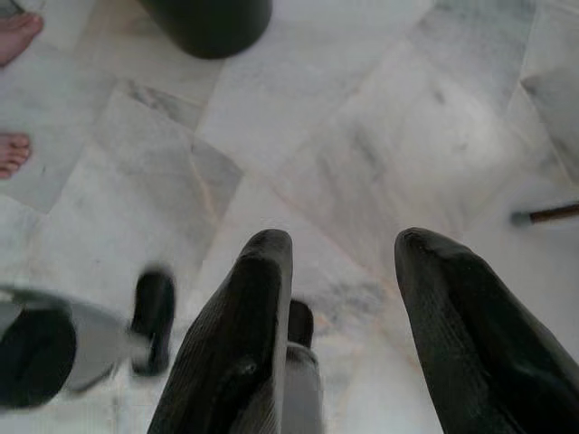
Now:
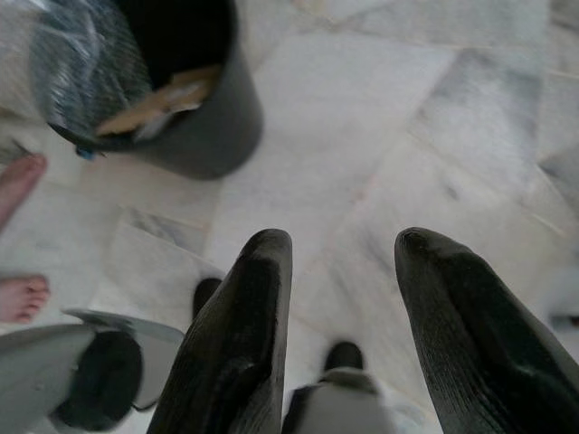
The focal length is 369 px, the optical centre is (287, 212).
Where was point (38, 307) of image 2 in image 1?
[19, 164]
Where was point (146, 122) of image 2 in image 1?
out of view
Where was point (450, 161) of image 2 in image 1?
[442, 69]
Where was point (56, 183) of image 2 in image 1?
[50, 47]
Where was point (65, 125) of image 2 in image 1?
out of view
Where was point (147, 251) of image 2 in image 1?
[140, 121]
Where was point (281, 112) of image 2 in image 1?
[289, 4]
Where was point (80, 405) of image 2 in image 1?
moved
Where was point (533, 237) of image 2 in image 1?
[506, 148]
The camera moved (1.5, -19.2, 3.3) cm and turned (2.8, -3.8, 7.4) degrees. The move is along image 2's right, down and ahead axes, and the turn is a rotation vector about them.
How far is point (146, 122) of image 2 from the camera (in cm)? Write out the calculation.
Same point in image 1: out of view, so can't triangulate
Depth ≈ 55.3 cm
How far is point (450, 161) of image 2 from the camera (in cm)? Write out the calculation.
Same point in image 1: (442, 69)
Lens distortion: small
Corrected for the turn = (442, 69) rotated by (-2.8, 3.8, -7.4) degrees = (449, 65)
Parallax in y = 65 − 161 = -96 px
Pixels from centre = 65 − 212 = -147 px
Depth = (focal length × move down − pixels from centre × move ahead) ÷ parallax = (369 × (-19.2) − (-147) × 3.3) ÷ (-96) = (-7084.8 − (-485.1)) ÷ (-96) = -6599.7 ÷ (-96) = 68.7 cm
